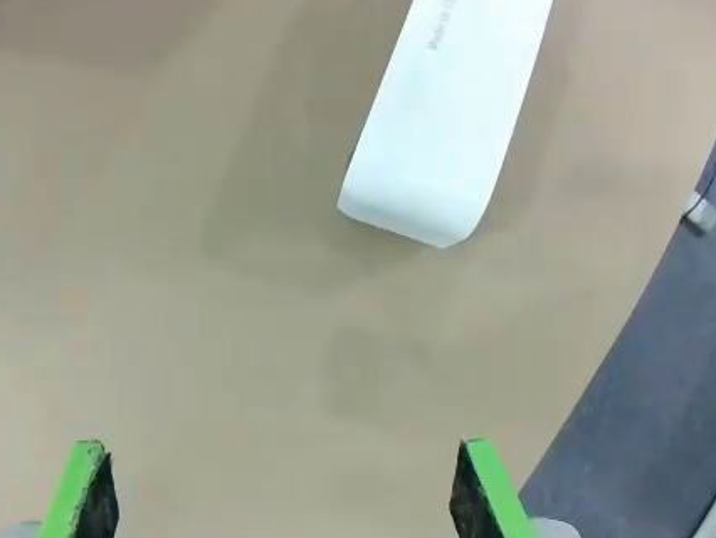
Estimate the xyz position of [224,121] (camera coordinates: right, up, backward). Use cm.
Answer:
(-5.9, 6.6, -26.4)

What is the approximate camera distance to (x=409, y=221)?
210mm

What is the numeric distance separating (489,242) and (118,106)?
18.1 cm

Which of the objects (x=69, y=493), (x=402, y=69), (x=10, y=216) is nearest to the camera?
(x=69, y=493)

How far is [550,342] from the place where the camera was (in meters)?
0.267

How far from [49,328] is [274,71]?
0.157 m

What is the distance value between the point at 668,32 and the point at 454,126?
0.592ft

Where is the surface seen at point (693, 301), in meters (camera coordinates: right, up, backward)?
(0.695, -0.061, -1.132)

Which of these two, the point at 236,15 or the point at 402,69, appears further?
the point at 236,15

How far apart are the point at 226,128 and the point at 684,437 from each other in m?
1.202

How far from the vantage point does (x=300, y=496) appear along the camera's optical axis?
25.6cm

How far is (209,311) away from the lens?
0.849 ft

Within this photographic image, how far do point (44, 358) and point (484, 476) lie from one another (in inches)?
8.51

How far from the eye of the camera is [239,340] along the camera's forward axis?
10.19 inches

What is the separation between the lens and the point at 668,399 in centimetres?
111.7

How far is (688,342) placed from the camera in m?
1.127

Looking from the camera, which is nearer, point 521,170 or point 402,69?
point 402,69

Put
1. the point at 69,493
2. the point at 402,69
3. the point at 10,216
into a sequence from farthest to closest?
the point at 10,216 → the point at 402,69 → the point at 69,493

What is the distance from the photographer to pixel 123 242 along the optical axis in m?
0.258

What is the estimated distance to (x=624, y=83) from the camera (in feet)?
0.912

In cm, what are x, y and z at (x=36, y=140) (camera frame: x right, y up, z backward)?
(-15.2, 6.3, -25.9)

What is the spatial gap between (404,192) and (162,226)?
0.119 meters
